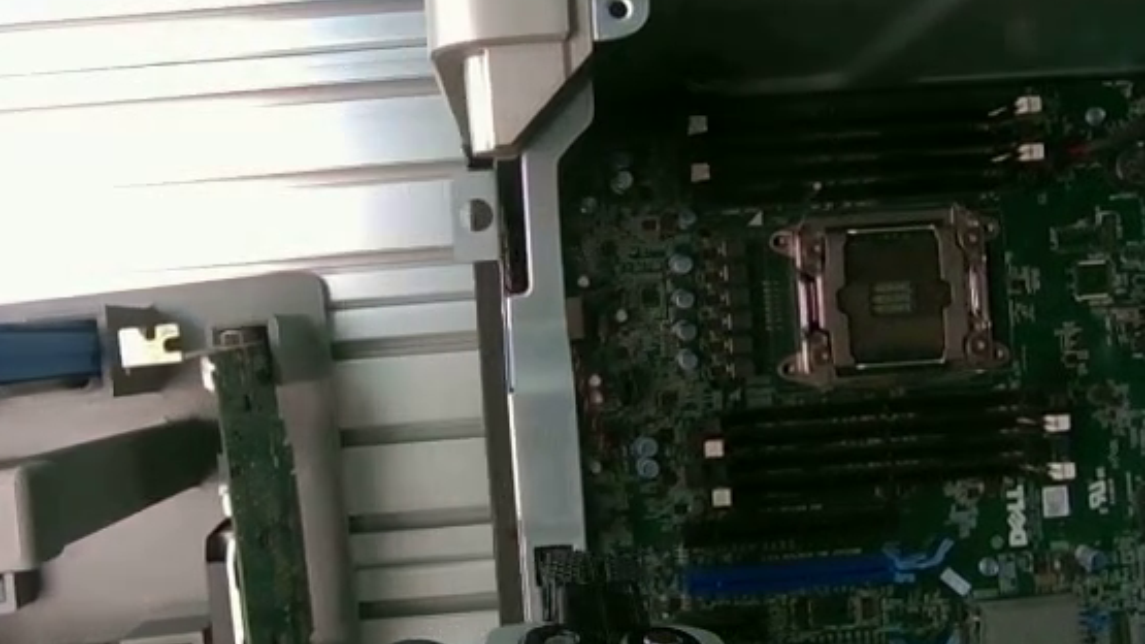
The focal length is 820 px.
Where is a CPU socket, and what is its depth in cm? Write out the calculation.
Pixel: (888, 285)
Edge pixels: (798, 303), (987, 288)
Span in pixels = sqrt((987 - 798)^2 + (303 - 288)^2) = 190 px
Physical span ≈ 8.4 cm
Depth = focal length * physical span / span in pixels = 820 * 8.4 / 190 = 36.3 cm
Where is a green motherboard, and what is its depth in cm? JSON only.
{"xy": [888, 329], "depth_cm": 35.2}
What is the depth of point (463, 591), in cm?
36.9
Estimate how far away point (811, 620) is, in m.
0.352
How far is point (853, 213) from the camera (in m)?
0.354
